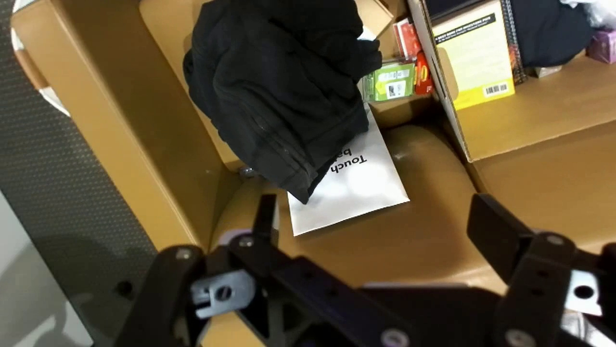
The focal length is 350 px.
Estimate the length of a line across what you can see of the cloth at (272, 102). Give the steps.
Actual size ≈ 34.8 cm
Endpoints: (193, 102), (363, 102)
Apparent size = 363 - 193 = 170 px
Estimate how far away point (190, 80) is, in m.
0.71
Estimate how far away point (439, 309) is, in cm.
8.9
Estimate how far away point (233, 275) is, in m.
0.11
